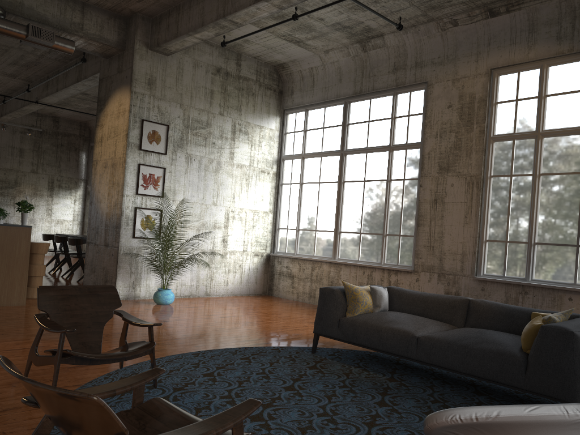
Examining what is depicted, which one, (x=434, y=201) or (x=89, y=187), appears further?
(x=89, y=187)

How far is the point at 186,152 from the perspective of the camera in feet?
32.9

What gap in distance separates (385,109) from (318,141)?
1803mm

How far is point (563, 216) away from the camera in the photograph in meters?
7.27

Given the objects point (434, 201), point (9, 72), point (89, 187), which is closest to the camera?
point (434, 201)

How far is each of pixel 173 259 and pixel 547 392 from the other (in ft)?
21.5

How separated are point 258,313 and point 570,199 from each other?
524 cm

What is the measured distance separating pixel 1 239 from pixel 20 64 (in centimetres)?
724

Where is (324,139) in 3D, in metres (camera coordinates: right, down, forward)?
(0.75, -2.02, 10.79)

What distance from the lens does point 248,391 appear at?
4420 millimetres

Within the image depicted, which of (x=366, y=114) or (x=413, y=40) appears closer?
(x=413, y=40)

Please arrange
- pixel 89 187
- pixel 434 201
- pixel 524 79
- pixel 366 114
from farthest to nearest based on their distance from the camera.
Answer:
pixel 89 187 > pixel 366 114 > pixel 434 201 > pixel 524 79

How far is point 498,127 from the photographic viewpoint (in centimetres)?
805

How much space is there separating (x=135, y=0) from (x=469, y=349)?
7.84 meters

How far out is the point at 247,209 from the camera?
440 inches

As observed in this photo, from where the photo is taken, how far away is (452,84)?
28.2 ft

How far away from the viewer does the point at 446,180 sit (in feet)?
28.1

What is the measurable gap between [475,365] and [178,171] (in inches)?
279

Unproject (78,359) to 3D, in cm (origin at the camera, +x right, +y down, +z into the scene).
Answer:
(-164, 97, 389)

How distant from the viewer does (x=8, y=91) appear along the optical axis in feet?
51.4

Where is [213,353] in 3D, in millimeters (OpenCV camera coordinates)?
(-865, 1362, 5698)

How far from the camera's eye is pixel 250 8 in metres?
7.32

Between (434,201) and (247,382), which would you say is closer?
(247,382)
